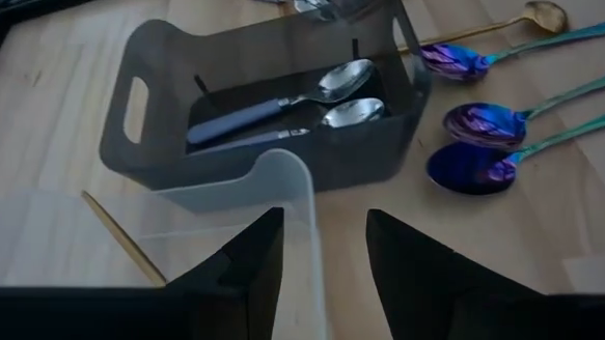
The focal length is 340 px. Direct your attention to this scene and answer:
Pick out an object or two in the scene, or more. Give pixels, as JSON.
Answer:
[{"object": "tub", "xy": [278, 202]}]

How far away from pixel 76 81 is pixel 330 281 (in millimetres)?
359

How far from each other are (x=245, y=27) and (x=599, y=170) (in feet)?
0.880

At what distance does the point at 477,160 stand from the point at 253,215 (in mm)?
155

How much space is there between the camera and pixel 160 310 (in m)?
0.034

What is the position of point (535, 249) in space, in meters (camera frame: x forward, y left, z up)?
(0.198, -0.138, -0.047)

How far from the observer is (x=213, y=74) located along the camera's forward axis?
0.302m

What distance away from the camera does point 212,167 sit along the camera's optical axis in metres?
0.190

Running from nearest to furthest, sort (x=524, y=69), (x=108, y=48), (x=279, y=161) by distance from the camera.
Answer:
(x=279, y=161)
(x=524, y=69)
(x=108, y=48)

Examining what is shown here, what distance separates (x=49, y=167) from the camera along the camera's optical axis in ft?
1.032

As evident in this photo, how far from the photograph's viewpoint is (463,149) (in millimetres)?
215

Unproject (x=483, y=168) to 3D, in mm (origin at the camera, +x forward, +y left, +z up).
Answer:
(210, -113, 1)

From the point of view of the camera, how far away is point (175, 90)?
0.290 metres

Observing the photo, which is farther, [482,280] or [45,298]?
[482,280]

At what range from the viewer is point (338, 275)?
21.4cm

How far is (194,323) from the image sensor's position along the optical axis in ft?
0.118

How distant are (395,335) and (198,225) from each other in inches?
7.66

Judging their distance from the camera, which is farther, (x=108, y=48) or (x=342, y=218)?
(x=108, y=48)
